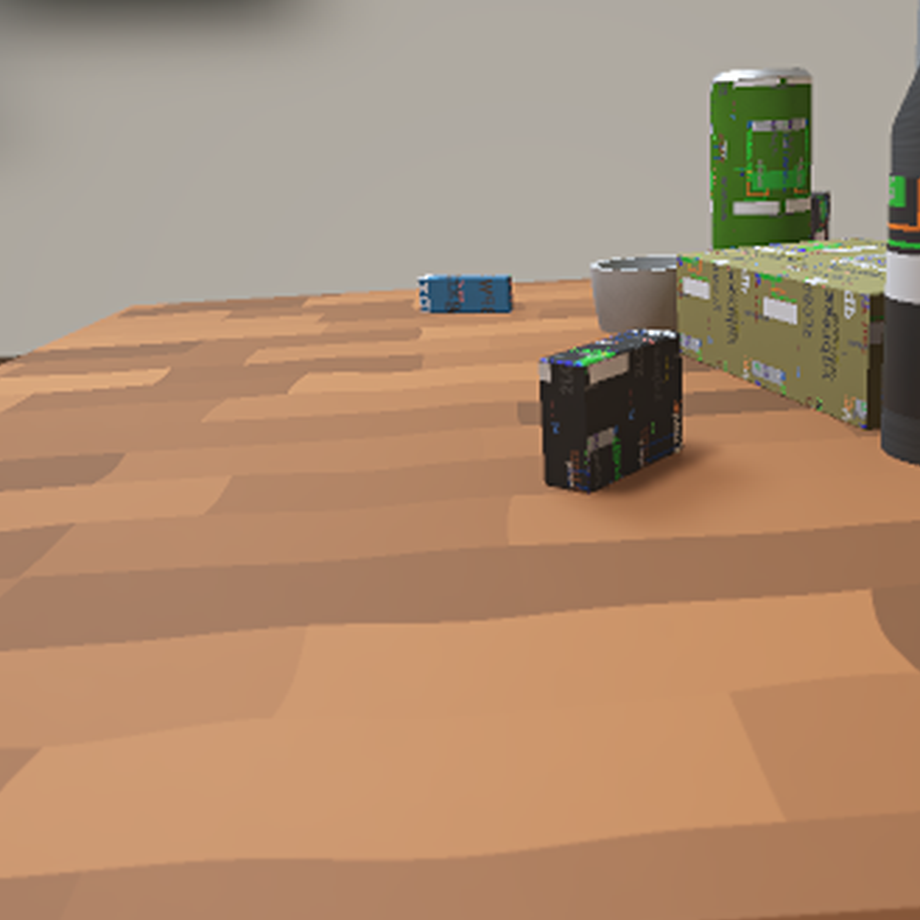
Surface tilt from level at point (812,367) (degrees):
90
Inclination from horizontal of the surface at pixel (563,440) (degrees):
90
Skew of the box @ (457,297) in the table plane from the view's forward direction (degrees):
67
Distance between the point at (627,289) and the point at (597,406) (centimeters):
25.0
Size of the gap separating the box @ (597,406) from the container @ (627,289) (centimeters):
19.8
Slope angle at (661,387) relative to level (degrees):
90
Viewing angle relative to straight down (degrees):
73
